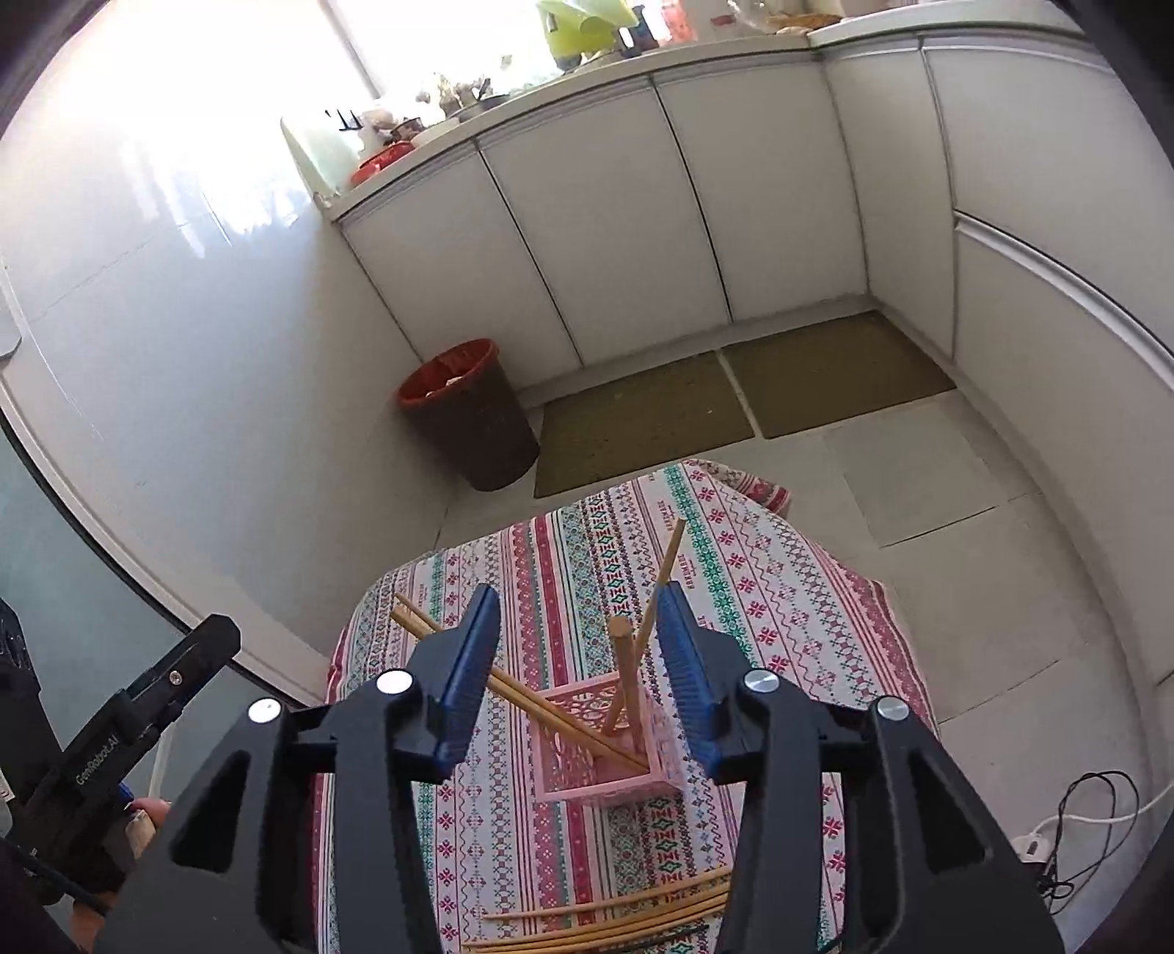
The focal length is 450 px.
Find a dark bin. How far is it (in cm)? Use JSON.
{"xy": [462, 402], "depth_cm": 92.0}
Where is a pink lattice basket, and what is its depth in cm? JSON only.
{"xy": [569, 773], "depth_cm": 25.5}
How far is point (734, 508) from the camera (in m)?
0.44
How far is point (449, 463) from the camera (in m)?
1.18
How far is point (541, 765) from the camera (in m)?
0.24
